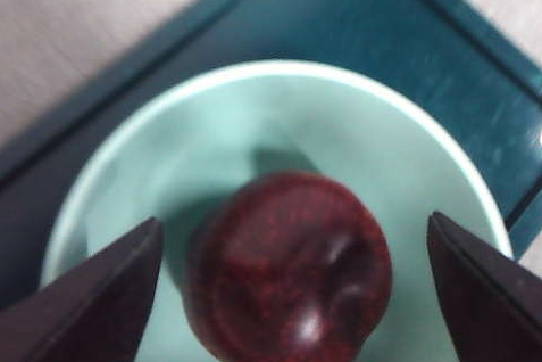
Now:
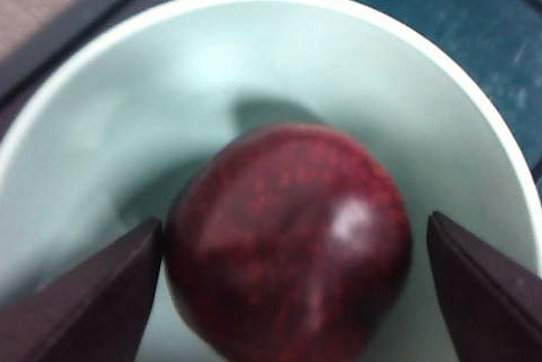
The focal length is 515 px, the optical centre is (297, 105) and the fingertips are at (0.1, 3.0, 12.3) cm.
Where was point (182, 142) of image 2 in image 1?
[204, 182]
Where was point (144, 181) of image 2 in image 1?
[171, 213]
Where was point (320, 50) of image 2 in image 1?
[328, 114]
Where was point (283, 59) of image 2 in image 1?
[295, 120]
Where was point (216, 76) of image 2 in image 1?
[239, 132]
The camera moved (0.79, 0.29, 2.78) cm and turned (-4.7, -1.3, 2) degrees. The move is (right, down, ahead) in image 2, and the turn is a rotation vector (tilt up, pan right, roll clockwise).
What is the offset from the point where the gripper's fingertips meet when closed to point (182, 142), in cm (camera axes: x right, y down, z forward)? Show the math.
In image 1: (204, 182)
Lens distortion: small
With the camera's turn undone = (204, 182) rotated by (4.7, 1.3, -2) degrees = (219, 142)
Disparity in x = 219 - 182 = 37 px
Pixels from centre = 219 - 297 = -78 px
Depth = (focal length * move right - pixels from centre * move ahead) / disparity = (515 * 0.79 - (-78) * 2.78) / 37 = (406.85 - (-216.84)) / 37 = 623.69 / 37 = 16.9 cm
Right of the camera = (x - centre x) * depth / focal length = (182 - 297) * 16.9 / 515 = -3.8 cm
Down from the camera = (y - centre y) * depth / focal length = (142 - 105) * 16.9 / 515 = 1.2 cm
From the fingertips = (right, down, depth) - fingertips = (-3.8, 1.2, 16.9) - (0.1, 3.0, 12.3) = (-3.9, -1.8, 4.6) cm
If I closed now, would that point be between the fingertips? no
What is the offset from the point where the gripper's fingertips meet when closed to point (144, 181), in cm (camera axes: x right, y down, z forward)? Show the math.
In image 1: (171, 213)
Lens distortion: small
With the camera's turn undone = (171, 213) rotated by (4.7, 1.3, -2) degrees = (188, 173)
Disparity in x = 188 - 144 = 44 px
Pixels from centre = 188 - 297 = -109 px
Depth = (focal length * move right - pixels from centre * move ahead) / disparity = (515 * 0.79 - (-109) * 2.78) / 44 = (406.85 - (-303.02)) / 44 = 709.87 / 44 = 16.1 cm
Right of the camera = (x - centre x) * depth / focal length = (144 - 297) * 16.1 / 515 = -4.8 cm
Down from the camera = (y - centre y) * depth / focal length = (181 - 105) * 16.1 / 515 = 2.4 cm
From the fingertips = (right, down, depth) - fingertips = (-4.8, 2.4, 16.1) - (0.1, 3.0, 12.3) = (-4.9, -0.6, 3.8) cm
If I closed now, would that point be between the fingertips? no
